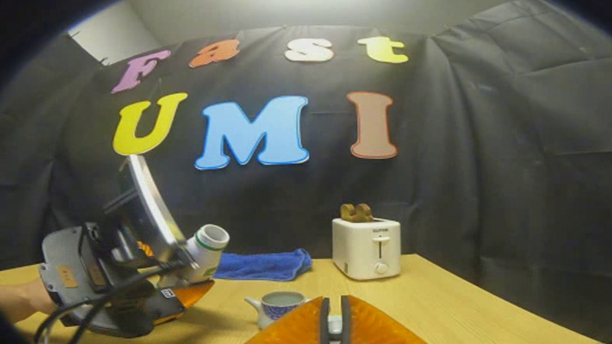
[request] please estimate depth for the spot at pixel <512, 243>
[reply] About 44.3 centimetres
[request] Report the depth value at the spot at pixel <235, 282>.
[reply] About 49.9 centimetres
[request] Let me check the distance from the spot at pixel <235, 282> to the spot at pixel <142, 128>.
[reply] About 76.9 centimetres
[request] Estimate the camera's range to the spot at pixel <335, 101>.
[reply] About 80.7 centimetres
